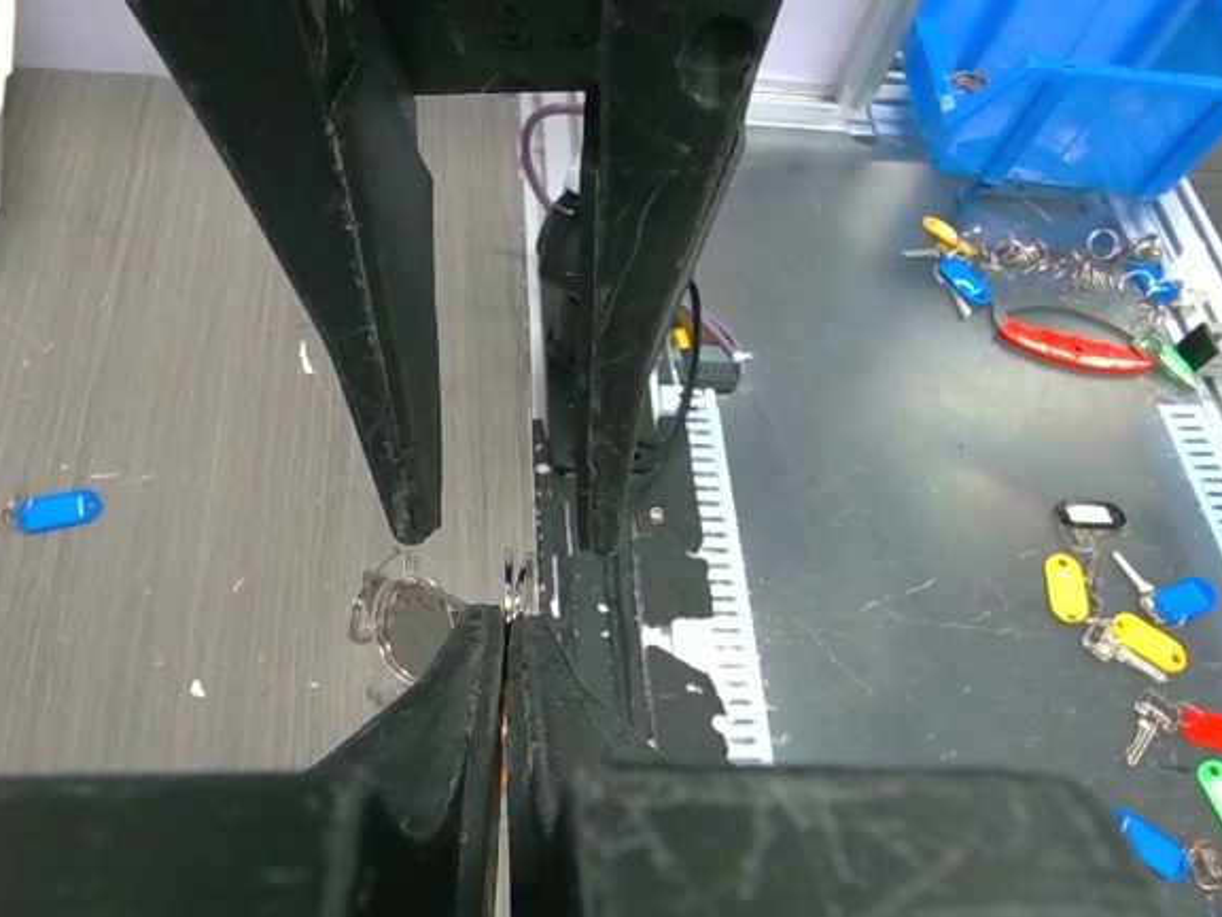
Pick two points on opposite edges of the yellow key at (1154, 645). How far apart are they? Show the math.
True span ≈ 5.1 cm
Opposite edges: (1114, 620), (1186, 666)
Span in pixels = √((1186 - 1114)² + (666 - 620)²) = 85 px
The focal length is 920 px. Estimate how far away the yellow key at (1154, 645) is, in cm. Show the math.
Distance = focal length · true span / span in pixels = 920 · 5.1 / 85 = 55.2 cm
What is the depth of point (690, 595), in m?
0.559
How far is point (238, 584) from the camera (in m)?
0.535
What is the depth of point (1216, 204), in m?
2.122
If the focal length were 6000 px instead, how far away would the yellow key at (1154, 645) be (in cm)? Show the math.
Distance = focal length · true span / span in pixels = 6000 · 5.1 / 85 = 360.0 cm
